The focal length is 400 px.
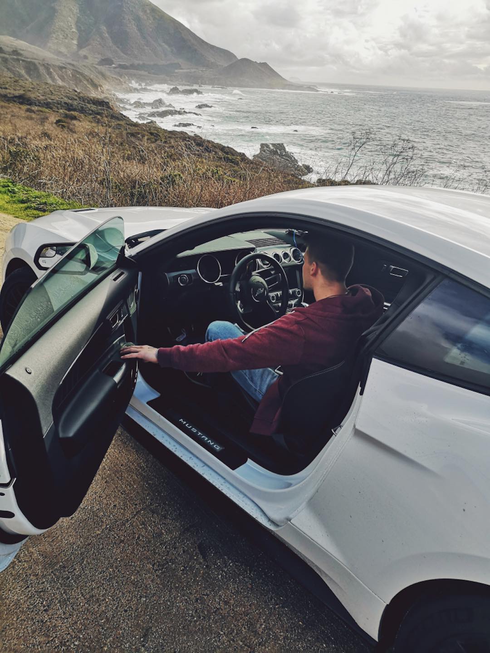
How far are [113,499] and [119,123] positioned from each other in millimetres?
33775

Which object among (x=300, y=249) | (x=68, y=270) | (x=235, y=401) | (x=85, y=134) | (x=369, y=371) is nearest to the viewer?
(x=369, y=371)

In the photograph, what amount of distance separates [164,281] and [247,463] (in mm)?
1151

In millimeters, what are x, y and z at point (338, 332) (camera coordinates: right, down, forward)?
(366, 22, 1577)

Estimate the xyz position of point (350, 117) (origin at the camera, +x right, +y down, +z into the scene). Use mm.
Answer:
(14863, -29566, 56812)

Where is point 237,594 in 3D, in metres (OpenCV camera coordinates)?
(-0.03, 1.18, 1.76)

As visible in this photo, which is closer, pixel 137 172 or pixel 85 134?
pixel 137 172

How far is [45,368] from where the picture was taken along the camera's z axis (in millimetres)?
1377

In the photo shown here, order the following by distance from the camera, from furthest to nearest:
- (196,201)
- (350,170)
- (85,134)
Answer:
(85,134), (350,170), (196,201)

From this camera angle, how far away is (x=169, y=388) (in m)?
2.26

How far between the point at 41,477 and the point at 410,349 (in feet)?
4.25

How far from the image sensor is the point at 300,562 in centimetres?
149

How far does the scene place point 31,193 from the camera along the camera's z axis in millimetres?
8586

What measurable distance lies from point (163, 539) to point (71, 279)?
1.31m

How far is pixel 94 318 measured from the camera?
1.66 m

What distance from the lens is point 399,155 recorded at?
27.1 feet

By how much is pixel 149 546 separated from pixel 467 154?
30.7 meters

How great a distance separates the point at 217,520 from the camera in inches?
81.4

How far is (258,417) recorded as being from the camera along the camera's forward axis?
6.12 feet

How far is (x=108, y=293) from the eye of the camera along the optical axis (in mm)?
1789

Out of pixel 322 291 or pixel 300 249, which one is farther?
pixel 300 249

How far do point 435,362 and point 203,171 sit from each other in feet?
29.2

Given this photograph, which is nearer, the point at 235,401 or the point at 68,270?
the point at 68,270
